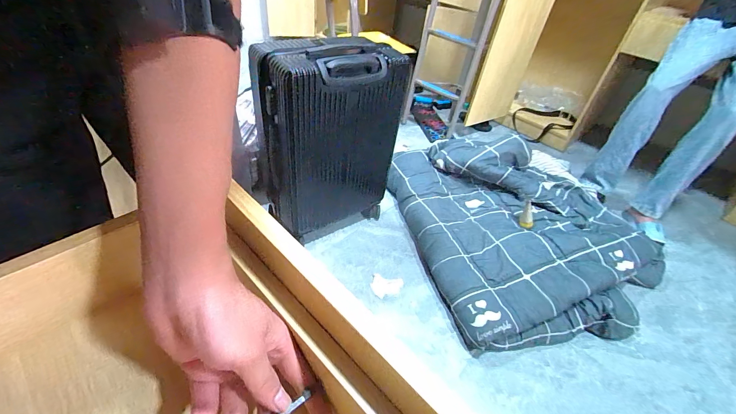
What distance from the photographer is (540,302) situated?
3.355 ft

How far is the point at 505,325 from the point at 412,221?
508 mm

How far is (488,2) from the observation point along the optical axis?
166.1 centimetres

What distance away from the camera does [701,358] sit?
3.496 ft

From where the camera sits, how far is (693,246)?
1537 mm

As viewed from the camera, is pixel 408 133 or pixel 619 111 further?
pixel 408 133

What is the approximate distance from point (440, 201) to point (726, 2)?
1357mm

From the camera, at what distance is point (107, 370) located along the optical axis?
284mm

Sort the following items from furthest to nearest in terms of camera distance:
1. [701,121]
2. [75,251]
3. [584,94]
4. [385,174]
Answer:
[584,94], [701,121], [385,174], [75,251]

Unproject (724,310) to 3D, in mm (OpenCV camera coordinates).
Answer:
(1312, 381, 1206)

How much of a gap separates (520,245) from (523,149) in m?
0.435

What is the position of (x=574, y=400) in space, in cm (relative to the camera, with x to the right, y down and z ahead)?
(55.8, 52.2, 88.5)

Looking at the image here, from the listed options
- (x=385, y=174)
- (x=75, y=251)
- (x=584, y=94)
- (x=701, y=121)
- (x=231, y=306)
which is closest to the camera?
(x=231, y=306)

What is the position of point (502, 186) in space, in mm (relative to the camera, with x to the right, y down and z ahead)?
(550, -84, 1344)

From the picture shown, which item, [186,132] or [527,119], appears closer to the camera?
[186,132]

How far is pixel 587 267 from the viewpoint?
1075 mm

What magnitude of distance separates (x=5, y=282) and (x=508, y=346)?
1031 millimetres

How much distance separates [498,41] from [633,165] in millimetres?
888

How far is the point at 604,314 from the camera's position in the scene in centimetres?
101.6

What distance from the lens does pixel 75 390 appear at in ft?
0.894

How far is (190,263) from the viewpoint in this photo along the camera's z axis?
0.694ft

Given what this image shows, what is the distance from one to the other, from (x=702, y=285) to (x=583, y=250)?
1.978ft

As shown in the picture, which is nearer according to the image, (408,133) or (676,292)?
(676,292)
